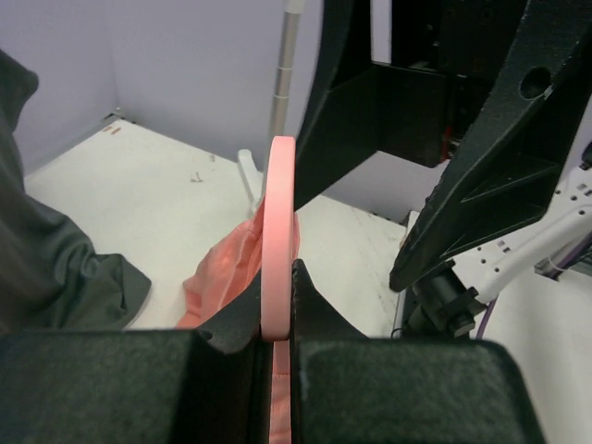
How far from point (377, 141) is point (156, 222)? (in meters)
0.529 m
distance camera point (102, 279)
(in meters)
0.491 m
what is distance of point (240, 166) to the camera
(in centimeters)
78.1 cm
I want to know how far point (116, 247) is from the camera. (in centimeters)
58.3 cm
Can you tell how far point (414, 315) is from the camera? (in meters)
0.531 m
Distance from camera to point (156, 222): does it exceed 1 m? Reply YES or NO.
NO
